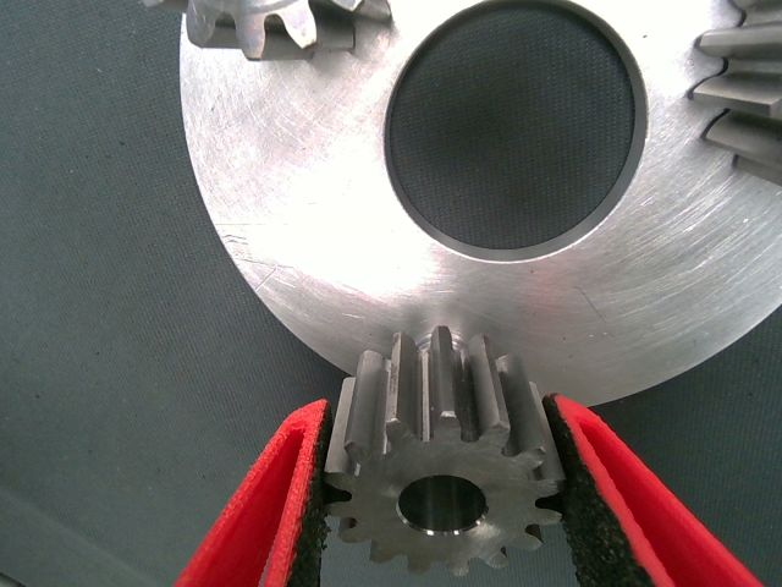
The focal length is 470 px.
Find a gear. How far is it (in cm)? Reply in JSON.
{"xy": [444, 457], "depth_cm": 7.5}
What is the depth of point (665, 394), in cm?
11.7
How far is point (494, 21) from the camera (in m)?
0.087
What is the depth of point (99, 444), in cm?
16.0
